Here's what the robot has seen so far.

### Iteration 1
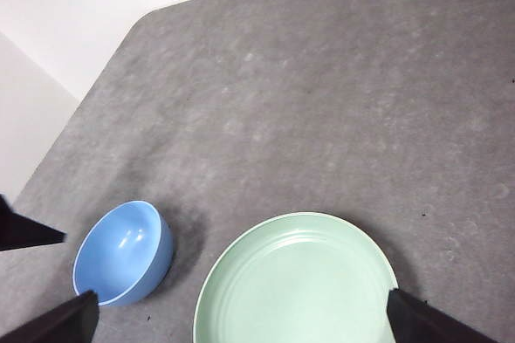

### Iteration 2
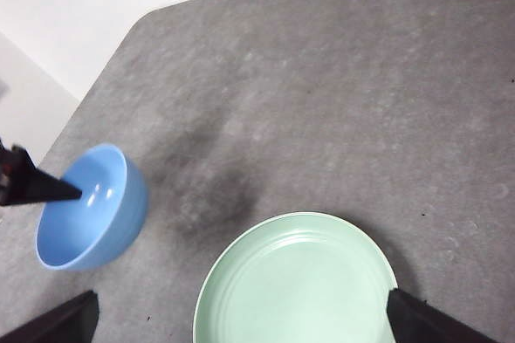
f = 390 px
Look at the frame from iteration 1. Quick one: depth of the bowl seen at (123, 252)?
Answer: 0.526 metres.
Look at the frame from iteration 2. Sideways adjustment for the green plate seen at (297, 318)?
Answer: Right 0.050 metres.
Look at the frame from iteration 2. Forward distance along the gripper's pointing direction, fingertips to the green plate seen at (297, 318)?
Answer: 0.199 metres.
